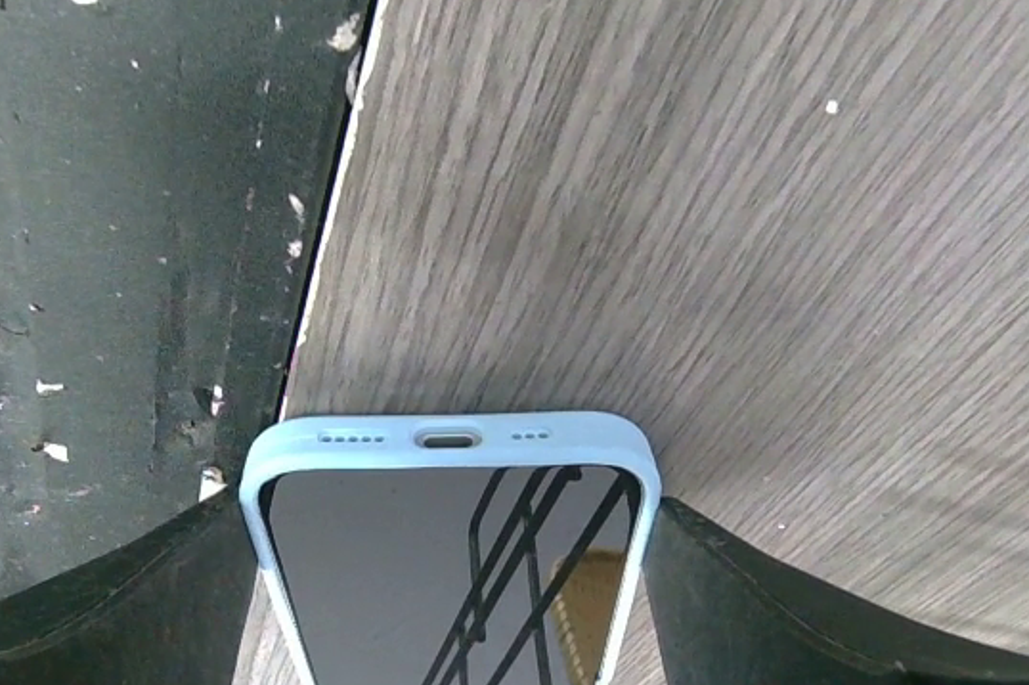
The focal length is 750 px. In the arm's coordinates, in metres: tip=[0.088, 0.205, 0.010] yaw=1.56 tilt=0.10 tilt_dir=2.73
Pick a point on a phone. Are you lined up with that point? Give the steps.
Phone: pixel (452, 557)
Spot straight below the gripper: (447, 508)
Offset right in the image ≈ 0.001 m
Offset up in the image ≈ -0.001 m
Image right, in the arm's axes = (cos(yaw), sin(yaw)) = (cos(1.56), sin(1.56)) = (0.011, 1.000)
Image up, in the arm's axes = (-sin(yaw), cos(yaw)) = (-1.000, 0.011)
Move = offset right × image right + offset up × image up = 0.001 × (0.011, 1.000) + (-0.001) × (-1.000, 0.011) = (0.001, 0.001) m
Goal = tip + move = (0.088, 0.205) + (0.001, 0.001) = (0.089, 0.206) m
Length of the move = √(0.001² + 0.001²) = 0.001 m
Lined up (within 0.02 m)? 0.001 < 0.02, so yes
